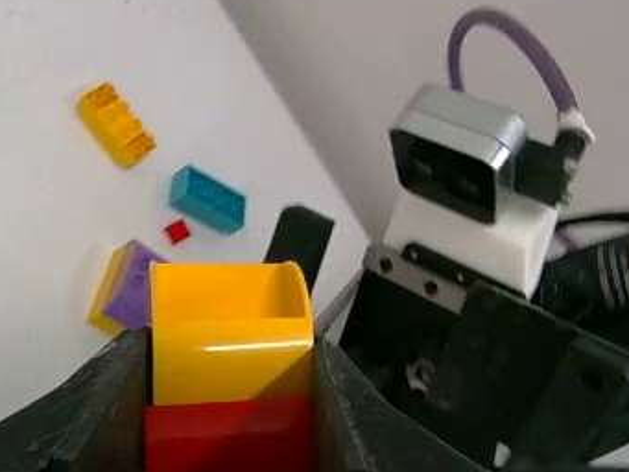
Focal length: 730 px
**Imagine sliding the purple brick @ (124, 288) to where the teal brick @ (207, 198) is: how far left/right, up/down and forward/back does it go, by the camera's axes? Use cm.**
right: 4.7; up: 7.1; forward: 10.9

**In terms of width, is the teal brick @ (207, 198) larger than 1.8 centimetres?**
yes

